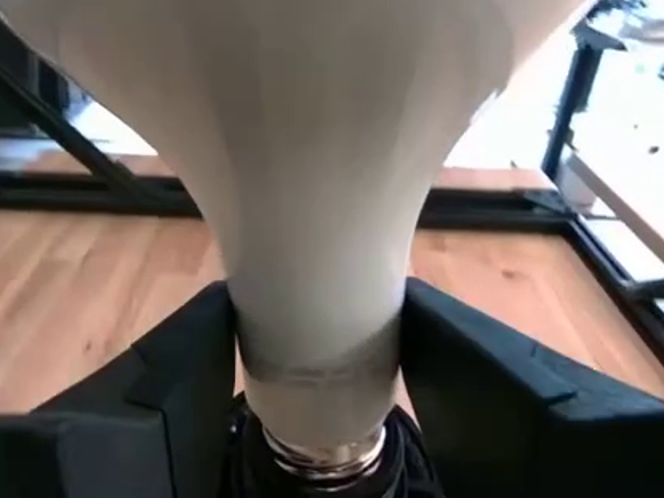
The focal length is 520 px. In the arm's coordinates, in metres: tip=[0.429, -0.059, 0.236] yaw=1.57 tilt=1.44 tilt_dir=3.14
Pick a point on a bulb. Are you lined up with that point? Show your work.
Bulb: pixel (293, 82)
Going straight down, the gripper lands: below the image
Gap right in the image ~ -0.009 m
Gap up in the image ~ -0.027 m, after correcting for the viewing angle (in raw pixels, the point is above the landing spot)
Image right, in the arm's axes = (cos(yaw), sin(yaw)) = (cos(1.57), sin(1.57)) = (0.001, 1.000)
Image up, in the arm's axes = (-sin(yaw), cos(yaw)) = (-1.000, 0.001)
Move = gap right * image right + gap up * image up = -0.009 * (0.001, 1.000) + (-0.027) * (-1.000, 0.001) = (0.027, -0.009) m
Target = tip + move = (0.429, -0.059) + (0.027, -0.009) = (0.456, -0.068) m
Length of the move = sqrt(0.027**2 + (-0.009)**2) = 0.028 m
Lined up (within 0.02 m)? 0.028 >= 0.02, so no
